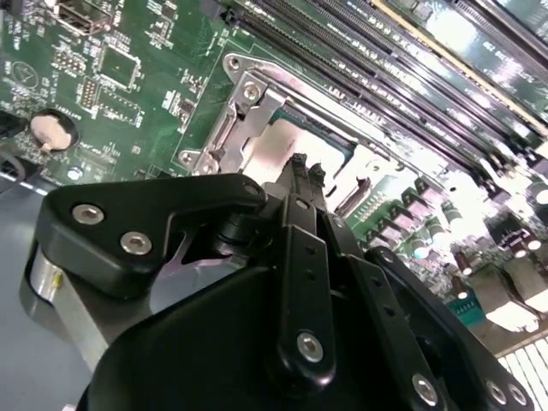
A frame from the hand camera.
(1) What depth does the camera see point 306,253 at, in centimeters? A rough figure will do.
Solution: around 9cm
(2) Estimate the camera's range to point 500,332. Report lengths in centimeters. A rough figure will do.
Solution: around 20cm
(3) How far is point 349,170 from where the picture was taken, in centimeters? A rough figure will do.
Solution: around 17cm
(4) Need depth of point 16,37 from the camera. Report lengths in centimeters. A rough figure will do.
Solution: around 15cm
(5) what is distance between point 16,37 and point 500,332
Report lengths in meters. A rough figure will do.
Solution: around 0.30m
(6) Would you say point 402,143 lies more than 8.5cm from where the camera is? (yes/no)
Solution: yes
